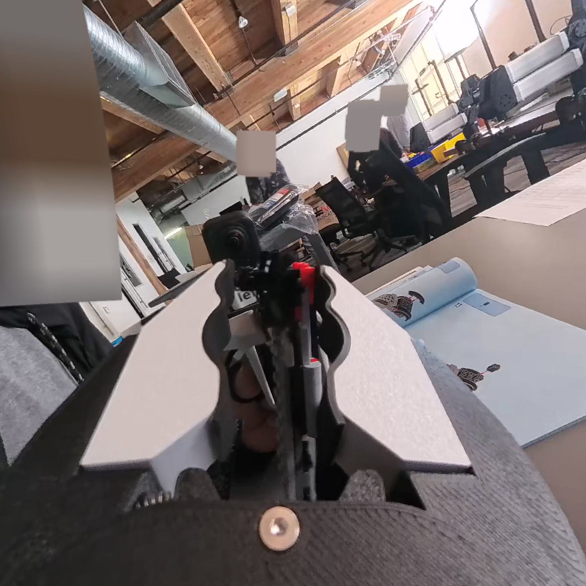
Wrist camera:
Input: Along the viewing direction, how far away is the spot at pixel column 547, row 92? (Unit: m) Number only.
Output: 1.735
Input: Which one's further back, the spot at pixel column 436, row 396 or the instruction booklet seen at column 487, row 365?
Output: instruction booklet seen at column 487, row 365
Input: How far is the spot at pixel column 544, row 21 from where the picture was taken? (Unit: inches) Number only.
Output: 163.4
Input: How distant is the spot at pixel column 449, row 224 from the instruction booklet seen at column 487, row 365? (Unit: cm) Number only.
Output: 115.2
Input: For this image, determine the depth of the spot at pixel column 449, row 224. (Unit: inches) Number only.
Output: 50.8
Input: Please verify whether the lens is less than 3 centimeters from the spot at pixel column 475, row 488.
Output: No.
